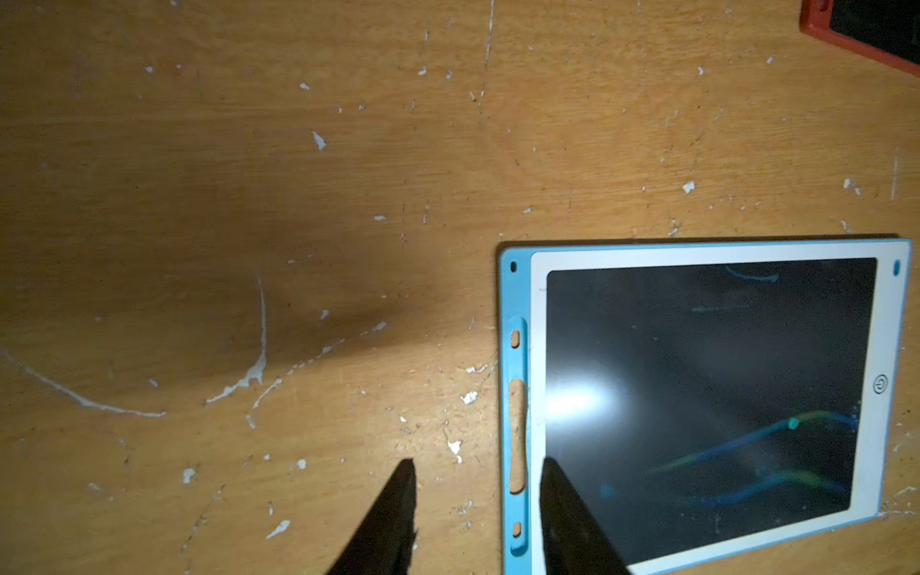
Relative to the gripper, how far over to the left or right is the tablet at pixel (701, 362)? -> Compared with the fingertips, the tablet at pixel (701, 362) sits off to the side by 0.134m to the right.
How far forward until the jaws are level with the tablet at pixel (701, 362)? -> Ignoring sideways offset, the tablet at pixel (701, 362) is ahead of the fingertips along the tool axis by 0.087m.
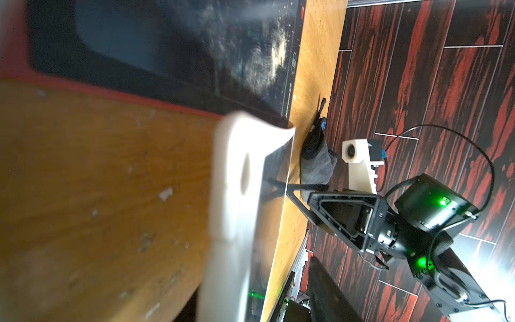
Relative to the gripper, how far over to the left or right is the residue at pixel (167, 192)? -> Compared with the fingertips, the residue at pixel (167, 192) sits off to the side by 0.048m to the left.
How far forward until the jaws are level with the residue at pixel (167, 192)? -> Ignoring sideways offset, the residue at pixel (167, 192) is ahead of the fingertips along the tool axis by 0.013m.
